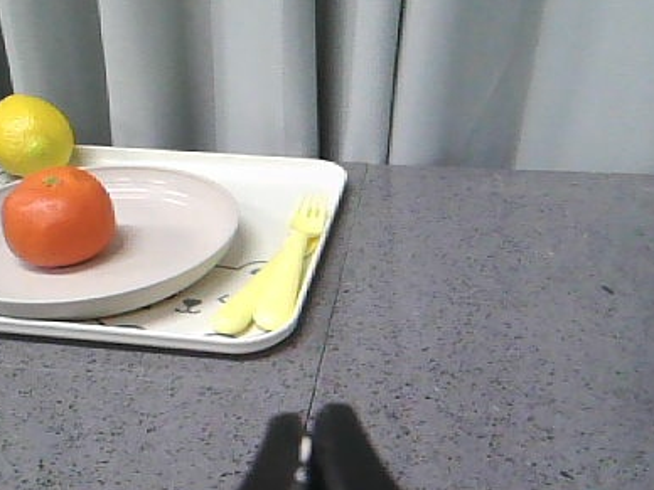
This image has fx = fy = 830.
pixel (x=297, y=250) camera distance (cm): 54.0
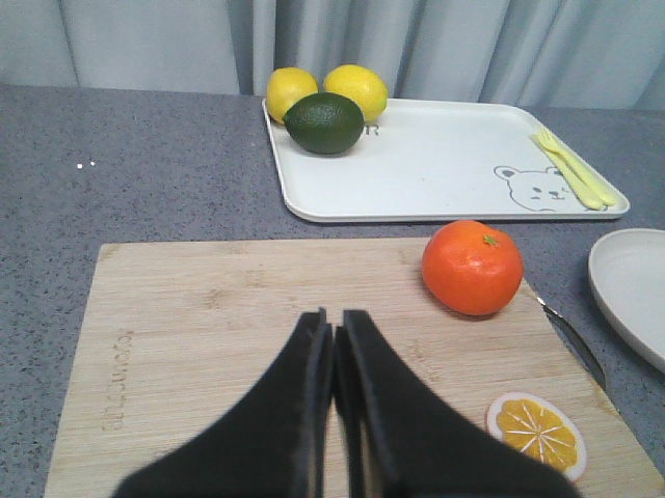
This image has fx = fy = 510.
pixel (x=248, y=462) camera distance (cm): 6.2
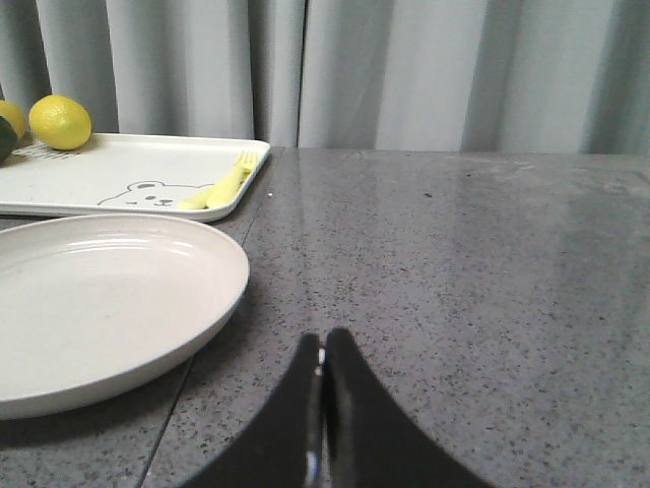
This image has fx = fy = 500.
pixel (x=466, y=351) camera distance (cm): 27.1
